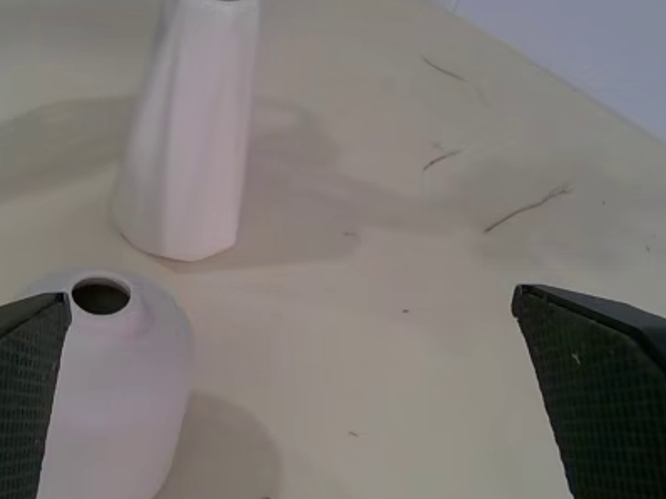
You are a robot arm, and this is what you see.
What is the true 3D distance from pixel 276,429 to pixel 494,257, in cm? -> About 22.5 cm
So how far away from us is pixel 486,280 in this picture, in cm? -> About 44.3 cm
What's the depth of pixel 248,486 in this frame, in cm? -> About 27.5 cm
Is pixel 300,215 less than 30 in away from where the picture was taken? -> Yep
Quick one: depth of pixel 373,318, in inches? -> About 15.1 in
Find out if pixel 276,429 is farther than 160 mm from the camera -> Yep
